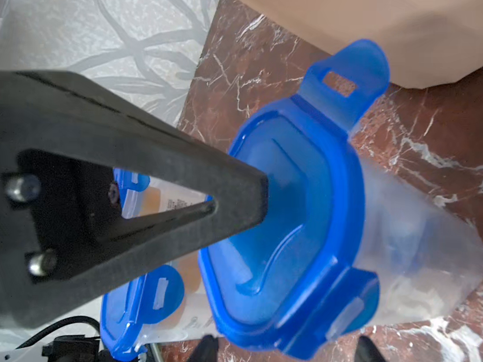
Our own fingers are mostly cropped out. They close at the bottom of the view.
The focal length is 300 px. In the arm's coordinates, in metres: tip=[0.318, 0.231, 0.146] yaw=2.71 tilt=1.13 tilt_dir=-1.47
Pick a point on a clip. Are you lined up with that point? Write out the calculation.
Clip: pixel (354, 309)
Going straight down, the gripper lands at: (284, 347)
Gap right in the picture ~ 0.023 m
Gap up in the picture ~ 0.010 m
Picture right, in the arm's axes = (cos(yaw), sin(yaw)) = (cos(2.71), sin(2.71)) = (-0.908, 0.418)
Picture up, in the arm's axes = (-sin(yaw), cos(yaw)) = (-0.418, -0.908)
Move = gap right * picture right + gap up * picture up = 0.023 * (-0.908, 0.418) + 0.010 * (-0.418, -0.908) = (-0.025, 0.001) m
New position = tip + move = (0.318, 0.231) + (-0.025, 0.001) = (0.293, 0.232) m
Distance to move = sqrt((-0.025)**2 + 0.001**2) = 0.025 m
Lined up (within 0.02 m)? 0.025 >= 0.02, so no
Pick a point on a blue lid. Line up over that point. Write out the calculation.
Blue lid: pixel (281, 210)
Going straight down, the gripper lands at: (284, 347)
Gap right in the picture ~ 0.007 m
Gap up in the picture ~ 0.040 m
Picture right, in the arm's axes = (cos(yaw), sin(yaw)) = (cos(2.71), sin(2.71)) = (-0.908, 0.418)
Picture up, in the arm's axes = (-sin(yaw), cos(yaw)) = (-0.418, -0.908)
Move = gap right * picture right + gap up * picture up = 0.007 * (-0.908, 0.418) + 0.040 * (-0.418, -0.908) = (-0.023, -0.033) m
New position = tip + move = (0.318, 0.231) + (-0.023, -0.033) = (0.295, 0.198) m
Distance to move = sqrt((-0.023)**2 + (-0.033)**2) = 0.040 m
Already lined up (within 0.02 m)? 0.040 >= 0.02, so no
